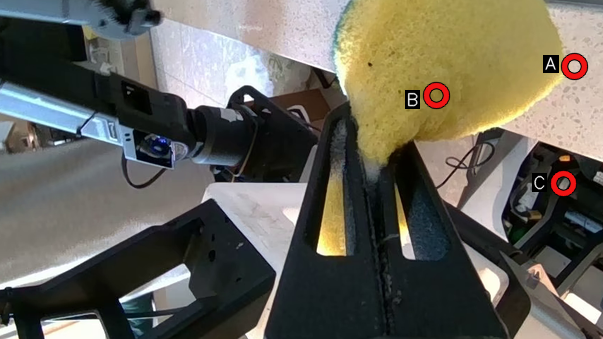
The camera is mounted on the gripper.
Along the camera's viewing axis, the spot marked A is 31 centimetres out.
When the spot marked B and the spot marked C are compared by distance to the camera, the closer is the spot marked B.
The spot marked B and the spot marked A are 26 centimetres apart.
